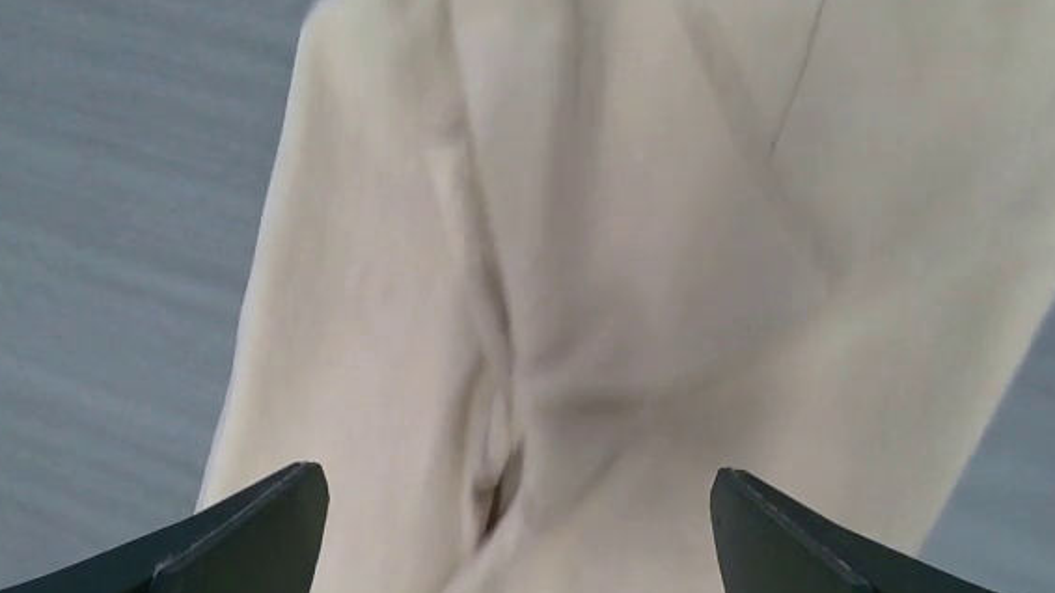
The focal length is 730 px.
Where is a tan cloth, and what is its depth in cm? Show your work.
Location: (629, 219)
Endpoints: (230, 395), (1001, 395)
Size in the image = 1001 - 230 = 771 px
Physical size ≈ 22.8 cm
Distance = focal length × physical size / size in the image = 730 × 22.8 / 771 = 21.6 cm
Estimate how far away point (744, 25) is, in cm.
19.2
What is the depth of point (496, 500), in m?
0.223
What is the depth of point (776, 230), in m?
0.195
